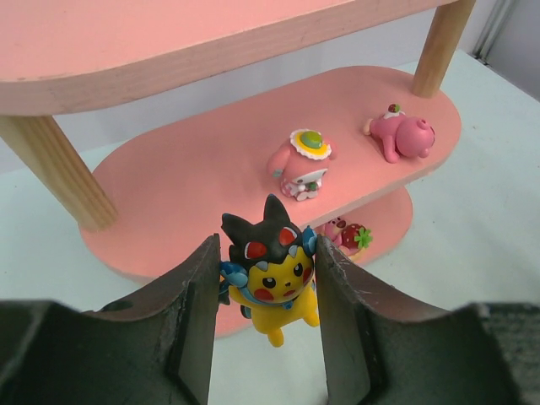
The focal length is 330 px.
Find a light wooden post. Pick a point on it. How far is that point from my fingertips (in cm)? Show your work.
Where the fingertips would meet: at (268, 244), depth: about 14.9 cm
Light wooden post: at (36, 138), depth: about 19.6 cm
Forward = object depth - fingertip depth = 19.6 - 14.9 = 4.7 cm
Right of the fingertips: about -14.0 cm
Down from the fingertips: about -5.7 cm
Distance = sqrt(forward^2 + right^2 + down^2) = sqrt(4.7^2 + (-14.0)^2 + (-5.7)^2) = 15.8 cm
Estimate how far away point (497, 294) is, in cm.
42.3
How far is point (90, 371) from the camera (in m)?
0.05
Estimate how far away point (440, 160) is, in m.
0.31
